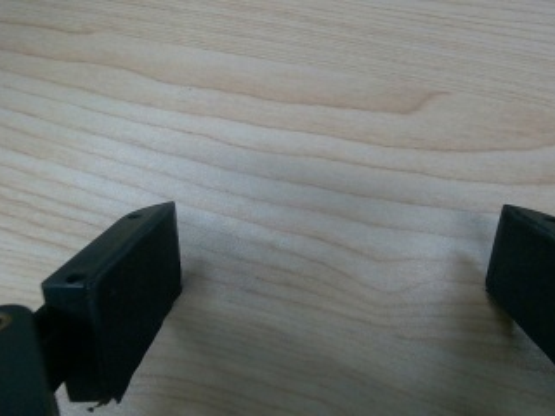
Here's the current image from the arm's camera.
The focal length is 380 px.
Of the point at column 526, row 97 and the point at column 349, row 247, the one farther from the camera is the point at column 526, row 97.
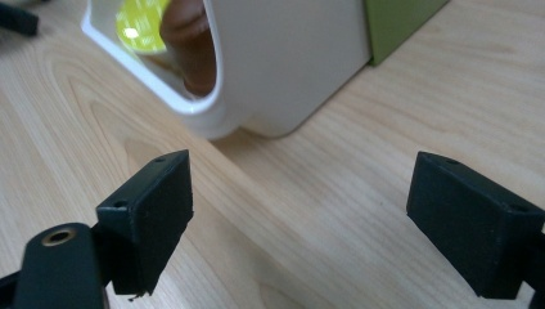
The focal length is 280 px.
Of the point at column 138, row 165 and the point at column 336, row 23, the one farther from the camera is the point at column 138, row 165.
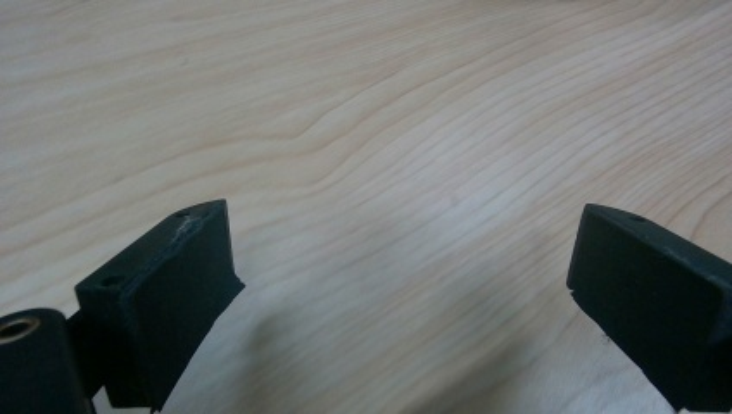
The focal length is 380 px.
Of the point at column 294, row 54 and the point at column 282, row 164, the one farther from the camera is the point at column 294, row 54.
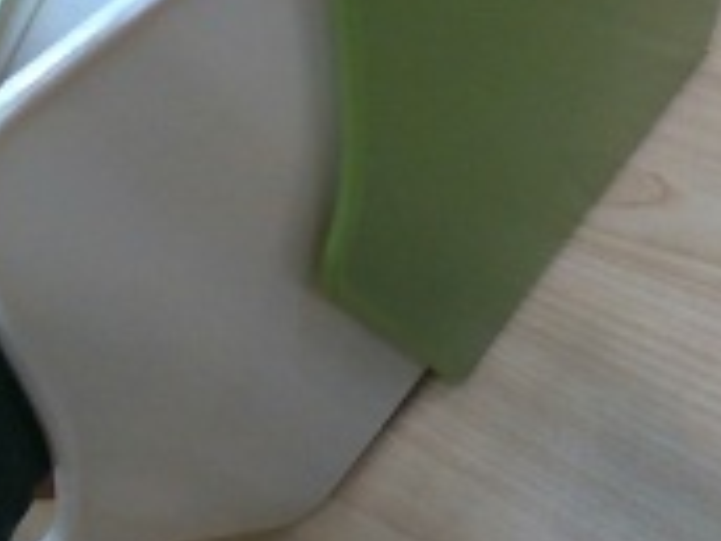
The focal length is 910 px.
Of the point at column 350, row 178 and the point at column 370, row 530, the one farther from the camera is the point at column 370, row 530.
